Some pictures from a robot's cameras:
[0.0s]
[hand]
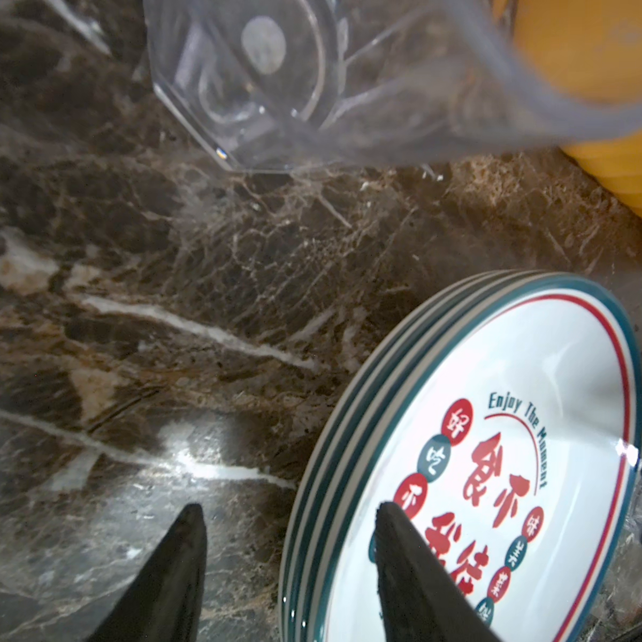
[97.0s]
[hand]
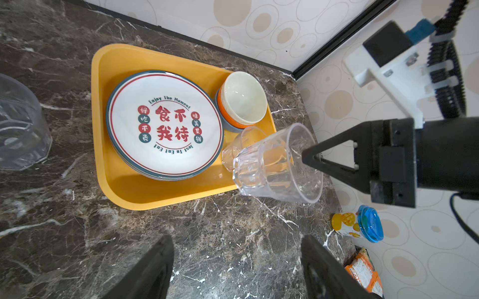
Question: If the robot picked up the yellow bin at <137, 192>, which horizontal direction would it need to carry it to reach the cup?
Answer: right

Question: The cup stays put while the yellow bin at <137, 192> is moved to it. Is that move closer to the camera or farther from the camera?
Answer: closer

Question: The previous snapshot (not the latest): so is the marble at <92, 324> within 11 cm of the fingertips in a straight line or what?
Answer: Yes

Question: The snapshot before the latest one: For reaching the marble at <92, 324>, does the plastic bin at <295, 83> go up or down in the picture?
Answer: down

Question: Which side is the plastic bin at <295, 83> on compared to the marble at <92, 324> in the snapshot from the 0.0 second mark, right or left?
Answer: right

